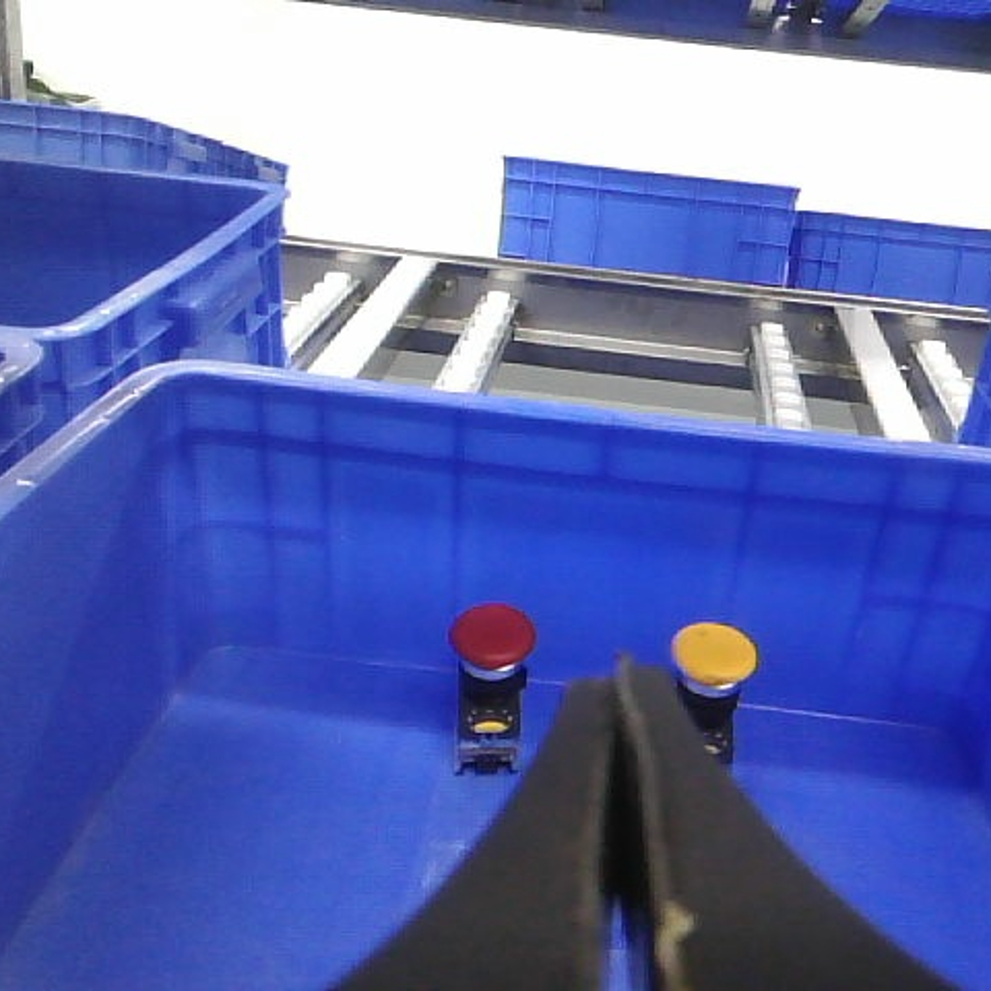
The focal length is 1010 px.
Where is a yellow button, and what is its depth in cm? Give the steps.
Position in the image: (713, 651)
Edge pixels: (674, 653), (756, 653)
Apparent span = 756 - 674 = 82 px
Physical span ≈ 3.6 cm
Distance = focal length * physical span / apparent span = 1010 * 3.6 / 82 = 44.3 cm
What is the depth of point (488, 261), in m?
1.026
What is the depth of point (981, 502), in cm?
45.0
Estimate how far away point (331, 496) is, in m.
0.474
